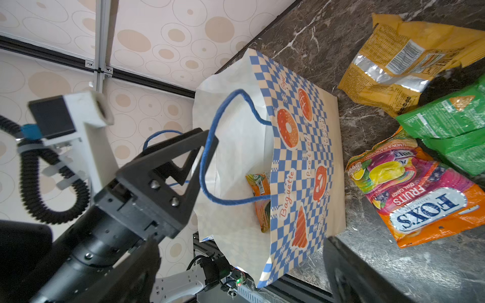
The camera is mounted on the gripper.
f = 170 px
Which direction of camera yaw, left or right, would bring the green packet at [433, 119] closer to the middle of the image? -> right
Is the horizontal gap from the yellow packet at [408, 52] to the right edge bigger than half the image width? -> no
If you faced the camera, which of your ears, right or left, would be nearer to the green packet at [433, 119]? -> left
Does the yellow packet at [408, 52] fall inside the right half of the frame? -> yes
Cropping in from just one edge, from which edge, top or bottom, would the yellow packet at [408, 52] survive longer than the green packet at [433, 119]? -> bottom
